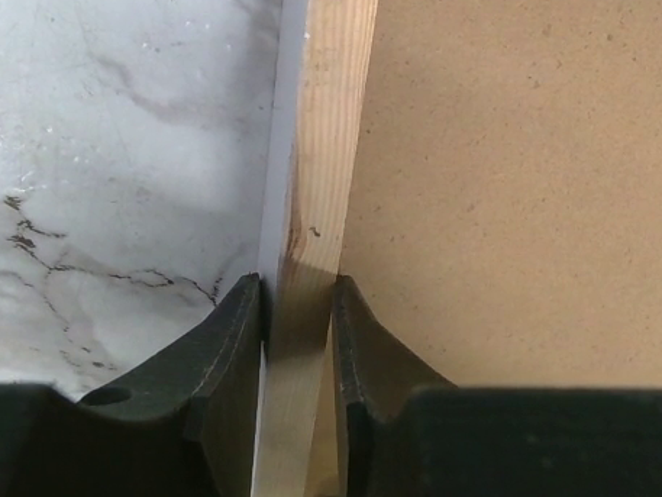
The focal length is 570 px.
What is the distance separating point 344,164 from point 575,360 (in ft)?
0.39

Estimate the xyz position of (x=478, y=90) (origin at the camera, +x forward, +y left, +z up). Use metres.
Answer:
(0.144, -0.038, 0.041)

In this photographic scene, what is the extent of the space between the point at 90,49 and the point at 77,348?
3.01 inches

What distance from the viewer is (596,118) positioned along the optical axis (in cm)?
15.9

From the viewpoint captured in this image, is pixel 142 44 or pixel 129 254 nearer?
pixel 142 44

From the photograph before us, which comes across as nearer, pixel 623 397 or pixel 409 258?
pixel 623 397

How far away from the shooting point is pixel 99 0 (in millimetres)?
115

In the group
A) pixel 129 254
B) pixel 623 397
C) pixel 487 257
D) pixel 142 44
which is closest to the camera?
pixel 623 397

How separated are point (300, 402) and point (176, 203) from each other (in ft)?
0.20

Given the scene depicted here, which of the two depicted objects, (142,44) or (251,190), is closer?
(142,44)

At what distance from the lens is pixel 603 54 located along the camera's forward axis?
152mm

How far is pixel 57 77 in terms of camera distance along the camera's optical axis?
0.12 meters

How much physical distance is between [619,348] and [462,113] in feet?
0.37

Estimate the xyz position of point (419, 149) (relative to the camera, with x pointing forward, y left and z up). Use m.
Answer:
(0.145, -0.023, 0.025)

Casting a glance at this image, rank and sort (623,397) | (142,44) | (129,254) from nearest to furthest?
1. (623,397)
2. (142,44)
3. (129,254)

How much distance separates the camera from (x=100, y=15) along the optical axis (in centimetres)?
11.6

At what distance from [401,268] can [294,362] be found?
3.9 centimetres

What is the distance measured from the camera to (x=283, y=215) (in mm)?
128

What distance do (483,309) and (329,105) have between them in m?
0.09

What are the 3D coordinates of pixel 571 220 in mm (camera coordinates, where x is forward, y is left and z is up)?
(171, -72, 8)

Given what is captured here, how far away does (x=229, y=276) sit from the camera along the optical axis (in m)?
0.15

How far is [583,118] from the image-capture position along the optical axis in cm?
15.8

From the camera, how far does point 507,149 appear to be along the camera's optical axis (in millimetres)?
153
